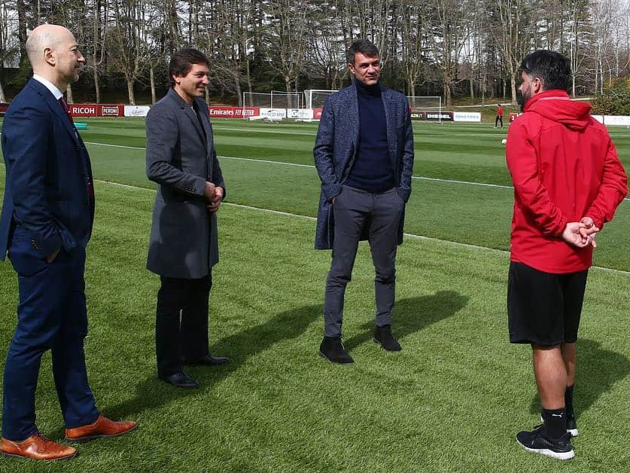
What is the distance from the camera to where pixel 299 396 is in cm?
442

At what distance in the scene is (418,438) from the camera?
153 inches

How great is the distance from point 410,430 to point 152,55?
233 feet

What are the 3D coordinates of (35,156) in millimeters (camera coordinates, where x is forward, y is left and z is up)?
(3177, 1166, 334)

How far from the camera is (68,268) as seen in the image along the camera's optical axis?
11.2 feet

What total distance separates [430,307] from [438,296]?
1.19ft

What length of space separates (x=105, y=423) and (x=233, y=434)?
64 centimetres

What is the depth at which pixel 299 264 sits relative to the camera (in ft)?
25.8

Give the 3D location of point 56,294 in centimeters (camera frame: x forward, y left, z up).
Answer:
(340, 115, -26)

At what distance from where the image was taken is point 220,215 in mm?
11039

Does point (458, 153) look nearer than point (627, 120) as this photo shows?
Yes

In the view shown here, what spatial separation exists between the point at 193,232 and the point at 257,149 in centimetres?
2052

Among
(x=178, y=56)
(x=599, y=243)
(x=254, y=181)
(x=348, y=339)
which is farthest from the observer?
(x=254, y=181)

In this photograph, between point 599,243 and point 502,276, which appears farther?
point 599,243

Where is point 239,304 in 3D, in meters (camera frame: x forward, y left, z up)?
(6.39, 0.63, -0.57)

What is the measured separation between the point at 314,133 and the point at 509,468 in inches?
1281

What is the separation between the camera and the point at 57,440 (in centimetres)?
378

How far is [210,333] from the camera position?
18.5ft

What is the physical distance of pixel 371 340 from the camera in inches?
218

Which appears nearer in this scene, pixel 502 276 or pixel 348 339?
pixel 348 339

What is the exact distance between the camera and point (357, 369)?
492 centimetres

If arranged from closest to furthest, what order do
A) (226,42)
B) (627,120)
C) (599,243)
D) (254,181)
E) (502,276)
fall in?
(502,276), (599,243), (254,181), (627,120), (226,42)

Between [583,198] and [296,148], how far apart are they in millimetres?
22473
